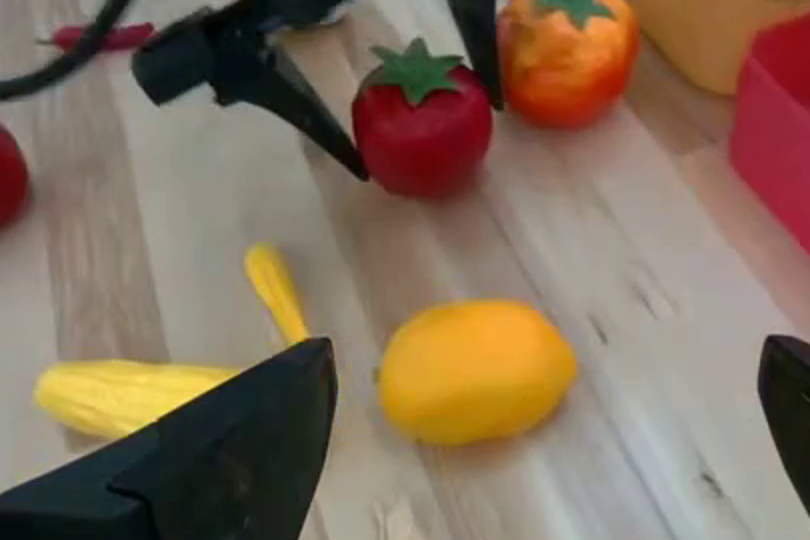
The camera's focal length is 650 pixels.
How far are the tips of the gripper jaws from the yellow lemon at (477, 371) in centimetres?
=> 12.5
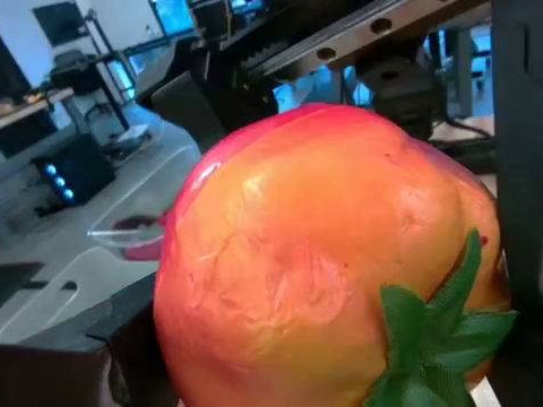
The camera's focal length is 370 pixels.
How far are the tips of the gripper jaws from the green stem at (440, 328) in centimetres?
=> 5.0
